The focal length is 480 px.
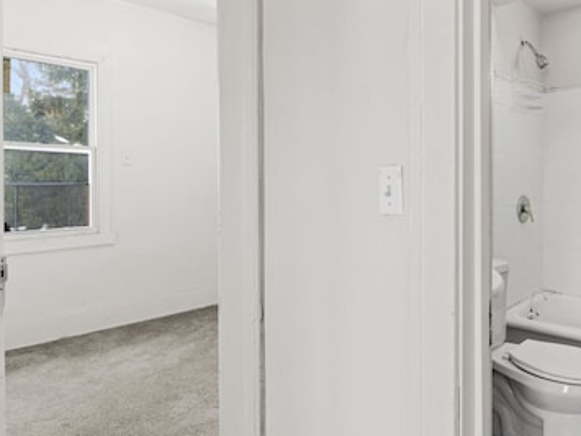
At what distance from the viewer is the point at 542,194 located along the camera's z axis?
3210mm

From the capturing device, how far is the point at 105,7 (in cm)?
399

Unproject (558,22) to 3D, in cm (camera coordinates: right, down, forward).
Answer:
(191, -139, 310)

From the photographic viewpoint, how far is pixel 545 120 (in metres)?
3.17

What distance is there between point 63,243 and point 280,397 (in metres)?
2.92

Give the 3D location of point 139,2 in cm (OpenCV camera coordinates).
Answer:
(-120, -176, 409)

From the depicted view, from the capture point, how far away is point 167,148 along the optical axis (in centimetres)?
448

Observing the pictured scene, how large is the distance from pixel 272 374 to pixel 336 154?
74 cm

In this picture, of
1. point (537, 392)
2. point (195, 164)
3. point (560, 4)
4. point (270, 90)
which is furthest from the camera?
point (195, 164)

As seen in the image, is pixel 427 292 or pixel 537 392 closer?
pixel 427 292

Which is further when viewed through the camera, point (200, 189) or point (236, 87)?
point (200, 189)

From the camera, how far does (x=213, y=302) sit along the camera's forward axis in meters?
4.88

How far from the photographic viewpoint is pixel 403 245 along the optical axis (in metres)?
1.07

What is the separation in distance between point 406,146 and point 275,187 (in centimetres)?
55

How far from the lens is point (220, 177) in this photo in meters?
1.65

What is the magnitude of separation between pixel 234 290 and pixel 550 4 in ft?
9.51

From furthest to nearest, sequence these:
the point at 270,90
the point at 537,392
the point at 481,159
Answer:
the point at 537,392
the point at 270,90
the point at 481,159

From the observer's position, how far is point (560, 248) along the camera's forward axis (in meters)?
3.15

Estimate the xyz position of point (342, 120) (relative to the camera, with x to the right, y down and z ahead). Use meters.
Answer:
(0.14, -0.25, 1.23)

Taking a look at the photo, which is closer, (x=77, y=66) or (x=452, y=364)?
(x=452, y=364)

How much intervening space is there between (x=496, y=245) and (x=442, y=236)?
2057 mm

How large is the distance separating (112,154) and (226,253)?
2879 mm

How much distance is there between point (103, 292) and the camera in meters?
4.18
